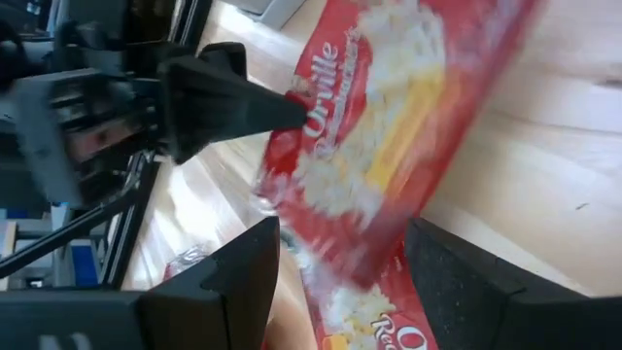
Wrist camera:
The spot at pixel (402, 310) appears at a camera distance of 6.9 inches.
The range from the camera to the spot at pixel (393, 209) is 6.7 inches.
Looking through the camera, the spot at pixel (254, 16) is about 12.4 inches away.
In this image, the depth of the spot at pixel (265, 227) is roughly 3.6 inches.
Looking at the spot at pixel (328, 34) and the spot at pixel (475, 306), what sits nearer the lens is the spot at pixel (475, 306).
